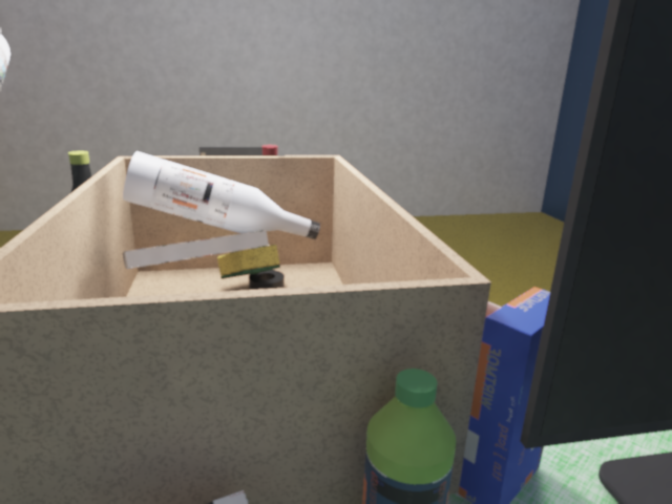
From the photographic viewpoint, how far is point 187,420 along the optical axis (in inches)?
14.73

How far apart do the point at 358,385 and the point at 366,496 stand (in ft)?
0.28

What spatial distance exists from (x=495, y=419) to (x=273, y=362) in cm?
19.5

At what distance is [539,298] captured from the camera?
428mm

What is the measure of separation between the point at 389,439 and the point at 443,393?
0.08 m

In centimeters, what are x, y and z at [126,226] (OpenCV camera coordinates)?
(-36.7, -4.5, 84.6)

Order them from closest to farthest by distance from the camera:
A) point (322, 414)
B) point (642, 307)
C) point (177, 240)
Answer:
point (642, 307) < point (322, 414) < point (177, 240)

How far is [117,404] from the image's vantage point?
35.8 cm

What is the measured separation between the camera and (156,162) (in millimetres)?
718

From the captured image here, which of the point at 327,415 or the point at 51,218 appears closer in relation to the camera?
the point at 327,415

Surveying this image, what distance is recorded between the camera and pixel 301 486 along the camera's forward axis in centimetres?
42.0

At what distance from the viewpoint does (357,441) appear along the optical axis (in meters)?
0.41

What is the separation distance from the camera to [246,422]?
38.6cm

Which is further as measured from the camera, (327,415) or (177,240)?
(177,240)

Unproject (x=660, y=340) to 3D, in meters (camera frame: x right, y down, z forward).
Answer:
(0.221, 0.060, 0.328)

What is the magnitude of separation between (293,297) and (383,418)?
115mm

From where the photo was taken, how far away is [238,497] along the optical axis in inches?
14.79

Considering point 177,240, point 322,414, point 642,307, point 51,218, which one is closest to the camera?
point 642,307

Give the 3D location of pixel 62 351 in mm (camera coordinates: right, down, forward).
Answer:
(-189, 69, 335)

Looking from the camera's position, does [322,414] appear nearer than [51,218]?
Yes

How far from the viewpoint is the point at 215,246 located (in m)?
0.67

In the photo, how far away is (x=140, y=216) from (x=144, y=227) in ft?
0.07

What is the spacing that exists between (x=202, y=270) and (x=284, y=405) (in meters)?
0.60
